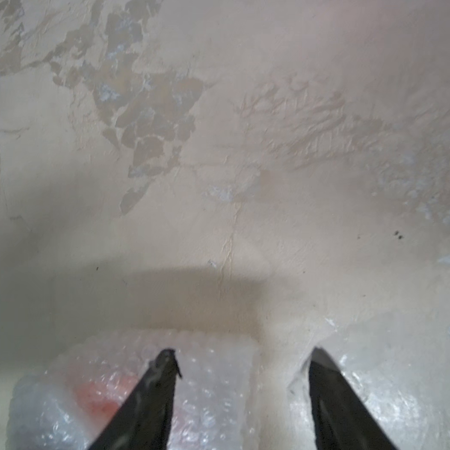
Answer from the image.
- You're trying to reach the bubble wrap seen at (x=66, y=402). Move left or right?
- left
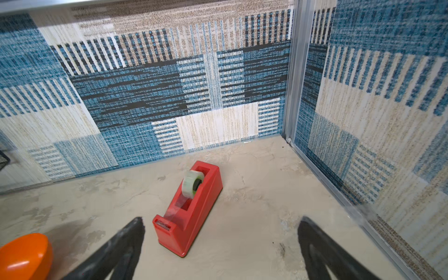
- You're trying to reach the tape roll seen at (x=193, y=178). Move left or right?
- left
